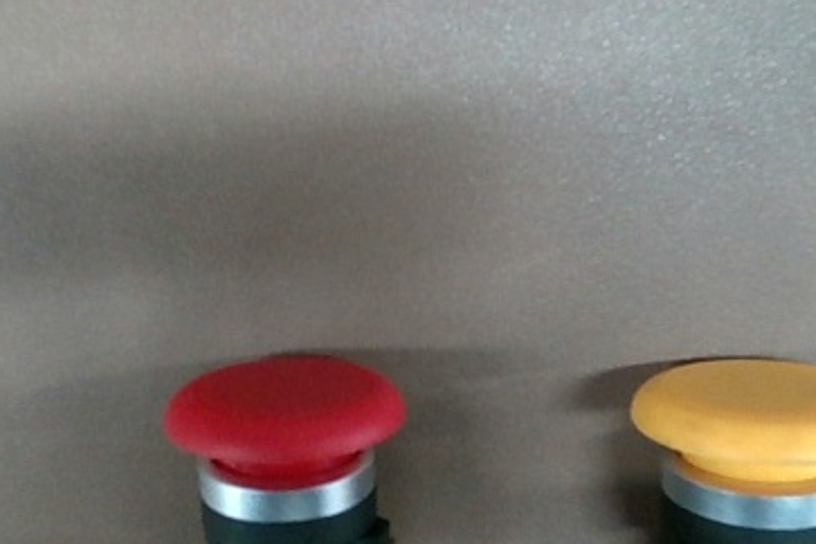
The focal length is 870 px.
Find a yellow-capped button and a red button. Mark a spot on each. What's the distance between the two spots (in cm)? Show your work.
Yellow-capped button: pixel (747, 421), depth: about 13.3 cm
Red button: pixel (277, 421), depth: about 13.8 cm
Difference across the image: about 7.2 cm
Depth difference = 13.8 - 13.3 = 0.5 cm
Straight-line distance = sqrt(difference across the image^2 + depth difference^2) = sqrt(7.2^2 + 0.5^2) = 7.2 cm
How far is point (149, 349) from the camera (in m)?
0.162
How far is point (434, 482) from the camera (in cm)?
16.5
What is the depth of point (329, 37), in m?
0.146
